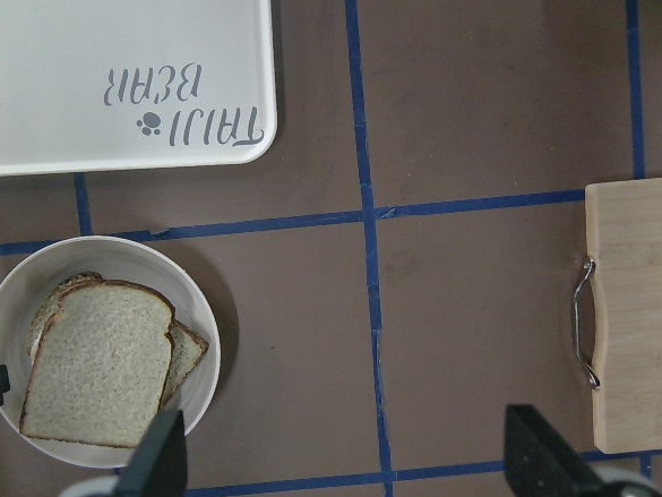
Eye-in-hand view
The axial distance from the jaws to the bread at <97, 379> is 25 cm.
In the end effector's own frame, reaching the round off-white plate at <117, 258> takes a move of 17 cm to the left, 0 cm up and 29 cm forward.
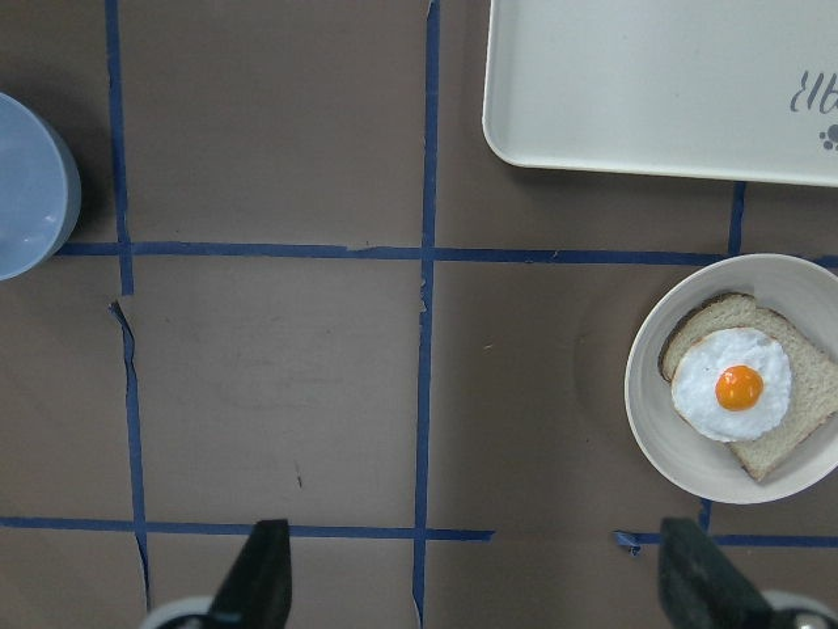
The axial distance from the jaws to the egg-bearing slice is 30 cm.
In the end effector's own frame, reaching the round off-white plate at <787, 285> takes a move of 27 cm to the right, 5 cm up and 32 cm forward.
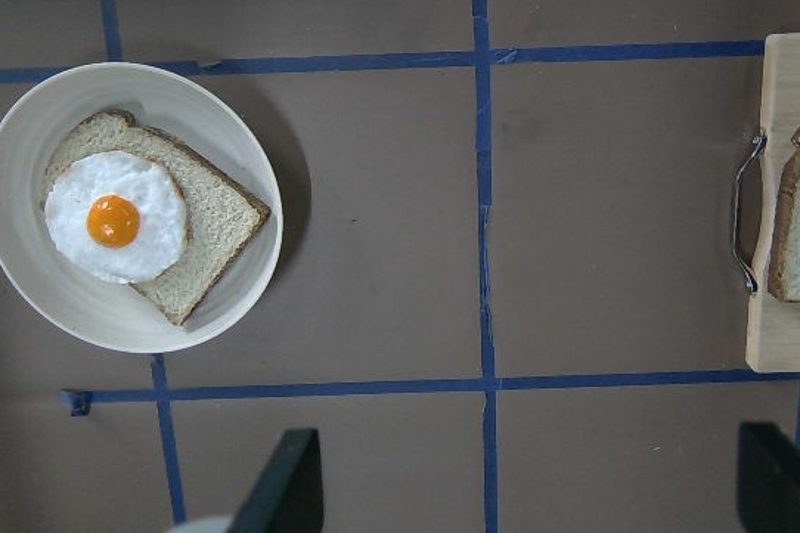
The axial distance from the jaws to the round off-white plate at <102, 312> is 32 cm.
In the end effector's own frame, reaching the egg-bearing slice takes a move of 25 cm to the left, 2 cm up and 29 cm forward.
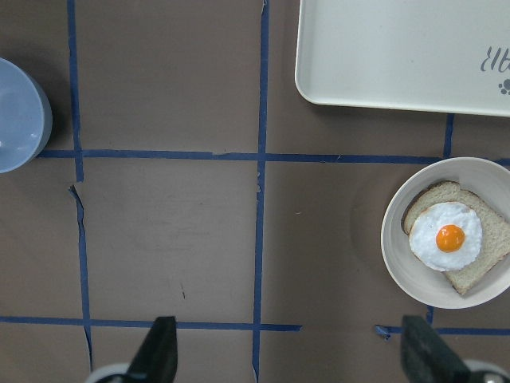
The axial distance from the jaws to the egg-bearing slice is 30 cm.
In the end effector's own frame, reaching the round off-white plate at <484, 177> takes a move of 27 cm to the right, 4 cm up and 32 cm forward.
